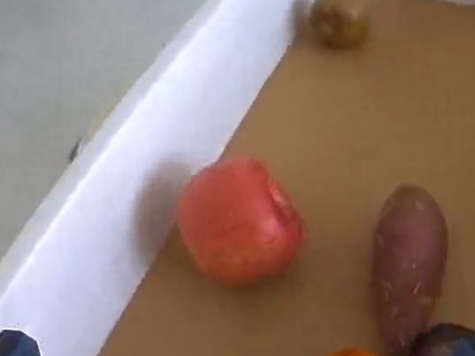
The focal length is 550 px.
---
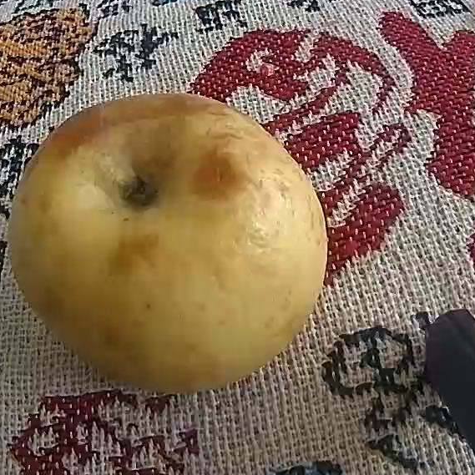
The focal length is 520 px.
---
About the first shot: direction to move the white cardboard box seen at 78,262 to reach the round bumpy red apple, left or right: right
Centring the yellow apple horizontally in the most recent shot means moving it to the right.
